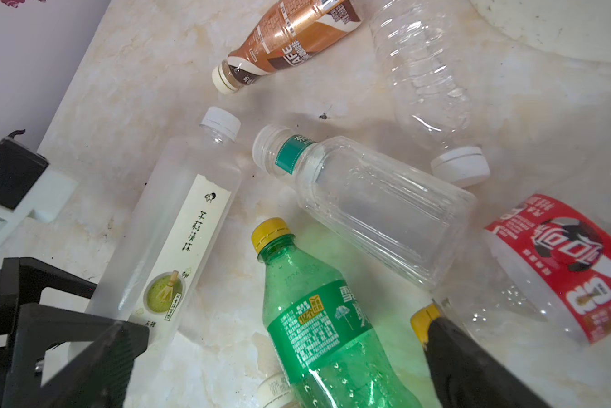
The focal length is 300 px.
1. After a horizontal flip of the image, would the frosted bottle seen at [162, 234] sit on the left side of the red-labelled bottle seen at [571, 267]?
no
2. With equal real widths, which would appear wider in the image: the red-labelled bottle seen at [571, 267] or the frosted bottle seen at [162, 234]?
the red-labelled bottle
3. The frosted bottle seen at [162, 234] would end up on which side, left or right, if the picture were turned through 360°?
left
